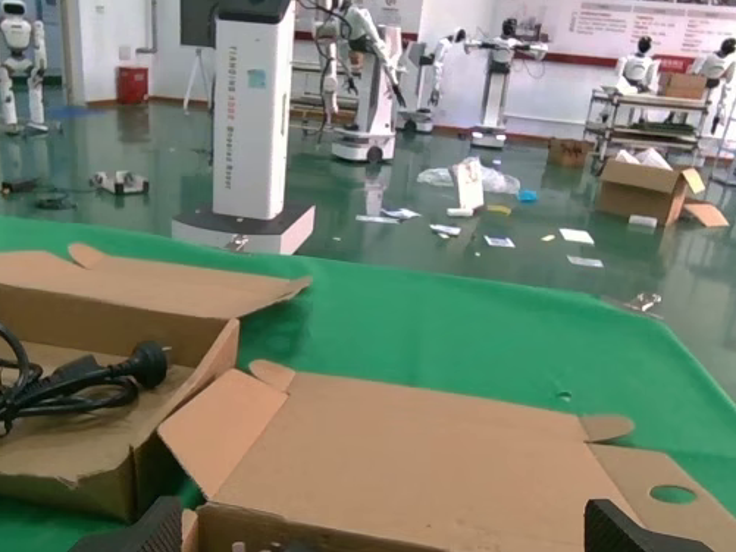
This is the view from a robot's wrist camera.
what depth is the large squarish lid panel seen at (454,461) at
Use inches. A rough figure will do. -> Approximately 15in.
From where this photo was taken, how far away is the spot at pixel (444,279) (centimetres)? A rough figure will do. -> The depth is 75cm.
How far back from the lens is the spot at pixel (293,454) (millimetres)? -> That's 360mm.
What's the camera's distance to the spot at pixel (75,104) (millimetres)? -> The camera is 6432mm from the spot at pixel (75,104).
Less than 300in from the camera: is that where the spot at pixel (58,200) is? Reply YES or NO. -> YES
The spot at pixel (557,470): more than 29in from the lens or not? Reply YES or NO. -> NO
